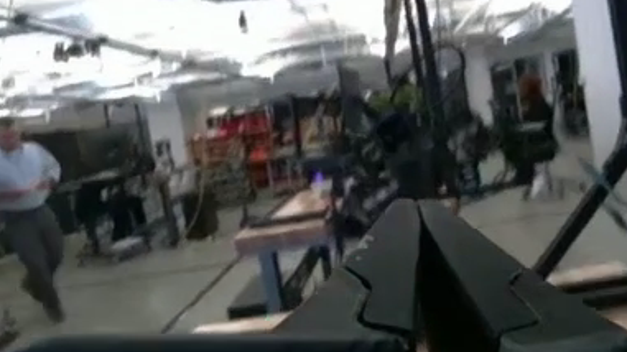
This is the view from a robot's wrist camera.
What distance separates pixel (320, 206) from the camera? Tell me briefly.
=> Roughly 2.1 m.
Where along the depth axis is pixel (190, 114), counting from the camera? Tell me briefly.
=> Looks like 5.1 m.
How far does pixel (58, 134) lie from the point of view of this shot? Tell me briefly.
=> Depth: 5.3 m.
